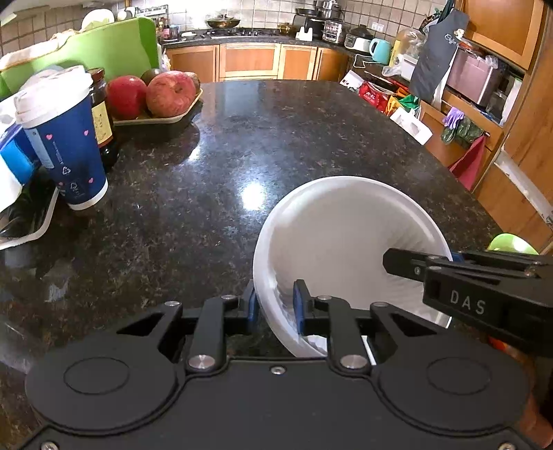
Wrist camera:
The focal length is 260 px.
### From this vantage point, how far off is the dark jar at 102,114? Reply in plain English.
About 24.1 centimeters from the camera.

### Which is nearer in depth, the white bowl at 346,225 or the dark granite counter at 277,121? Reply in plain English.
The white bowl, it seems.

### Work out how far the green cutting board at 104,52 is from the camera's viewpoint. Reply in plain English.
It's roughly 34.1 centimeters from the lens.

### What depth does the camera see pixel 258,20 at? Reply in plain English.
Estimated at 227.0 centimeters.

### How far into the scene is pixel 294,227, counting from the camera? Reply in plain English.
Maybe 16.0 centimeters.

### Can you tell how far pixel 263,209 is from the camera? Reply in plain English.
About 26.8 centimeters.

### how much farther is pixel 360,293 compared to pixel 485,289
Reply in plain English.
9.9 centimeters farther.

### How far does the camera sit from pixel 112,106? Reply in plain English.
31.5 centimeters.

